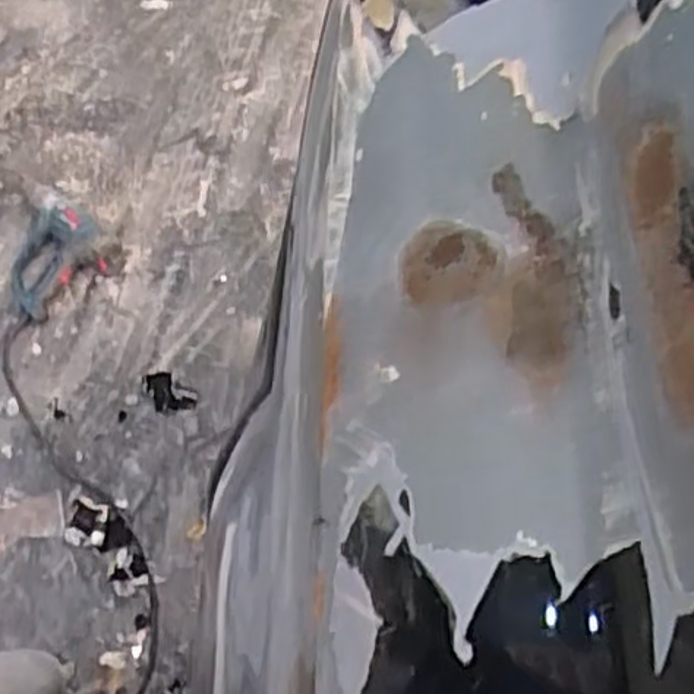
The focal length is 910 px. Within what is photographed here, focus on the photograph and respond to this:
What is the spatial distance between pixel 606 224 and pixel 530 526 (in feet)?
0.325

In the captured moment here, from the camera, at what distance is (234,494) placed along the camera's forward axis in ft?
2.001

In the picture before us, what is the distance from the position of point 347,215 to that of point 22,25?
1.542m

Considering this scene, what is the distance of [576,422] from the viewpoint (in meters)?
0.288

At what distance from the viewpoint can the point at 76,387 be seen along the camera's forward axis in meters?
1.463

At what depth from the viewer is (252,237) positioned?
1.620m

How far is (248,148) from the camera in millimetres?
1700

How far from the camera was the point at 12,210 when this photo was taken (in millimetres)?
1569

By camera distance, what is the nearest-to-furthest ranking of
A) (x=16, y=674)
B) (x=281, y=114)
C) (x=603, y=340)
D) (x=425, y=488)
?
(x=603, y=340)
(x=425, y=488)
(x=16, y=674)
(x=281, y=114)

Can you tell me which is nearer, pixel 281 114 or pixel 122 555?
pixel 122 555

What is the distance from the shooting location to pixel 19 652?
124.8 centimetres

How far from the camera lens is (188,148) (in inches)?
65.84

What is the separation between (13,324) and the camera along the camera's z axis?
147.7 centimetres

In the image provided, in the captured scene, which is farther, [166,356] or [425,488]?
[166,356]

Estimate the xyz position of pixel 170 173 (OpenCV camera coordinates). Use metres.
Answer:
(-0.325, -0.320, 1.649)

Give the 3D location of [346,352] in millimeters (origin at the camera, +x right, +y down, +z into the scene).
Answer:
(-1, 2, 384)

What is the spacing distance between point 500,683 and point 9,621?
46.24 inches

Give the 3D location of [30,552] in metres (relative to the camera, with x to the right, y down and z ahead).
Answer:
(-0.467, 0.302, 1.339)

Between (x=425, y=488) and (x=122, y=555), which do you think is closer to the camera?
(x=425, y=488)

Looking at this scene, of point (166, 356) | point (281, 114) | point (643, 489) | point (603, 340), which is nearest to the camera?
point (643, 489)

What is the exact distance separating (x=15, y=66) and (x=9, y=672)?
1076 millimetres

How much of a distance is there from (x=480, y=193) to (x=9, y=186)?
139.9 centimetres

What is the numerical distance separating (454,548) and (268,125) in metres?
1.535
